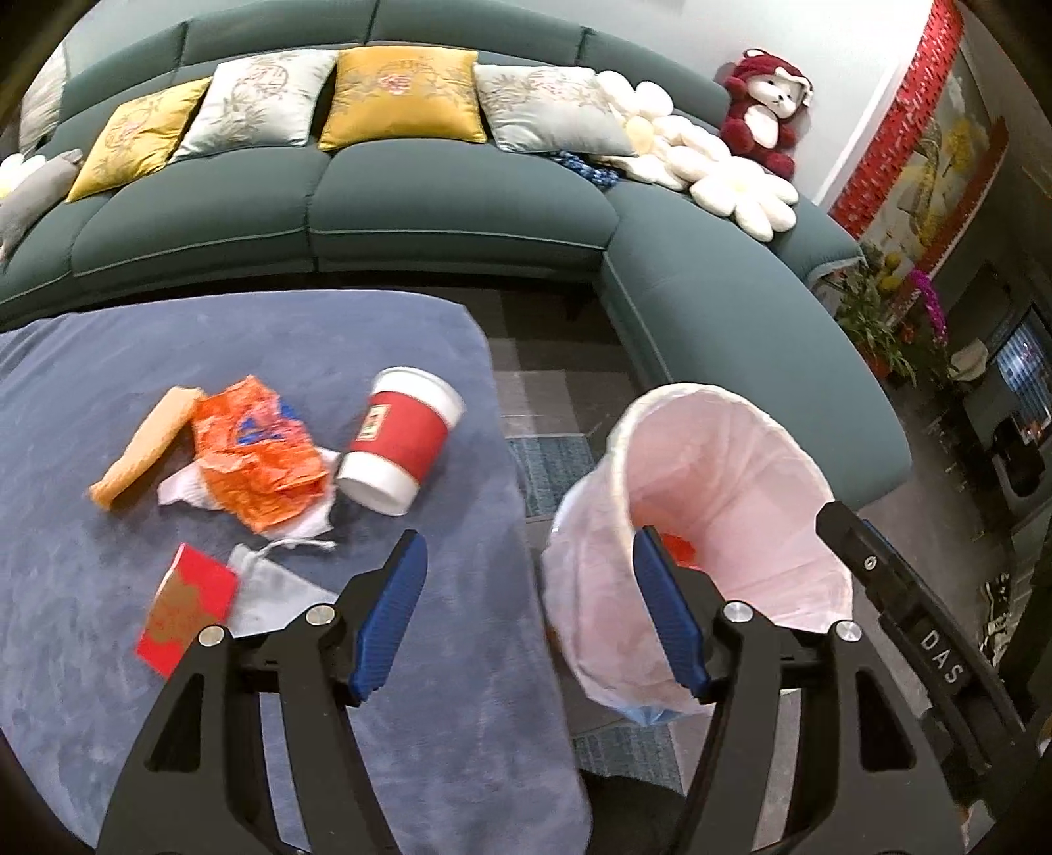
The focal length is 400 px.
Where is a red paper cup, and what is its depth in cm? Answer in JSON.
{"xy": [414, 408], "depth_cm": 26.2}
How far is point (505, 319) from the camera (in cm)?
110.7
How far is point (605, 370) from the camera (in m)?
1.102
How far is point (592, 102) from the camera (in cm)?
88.8
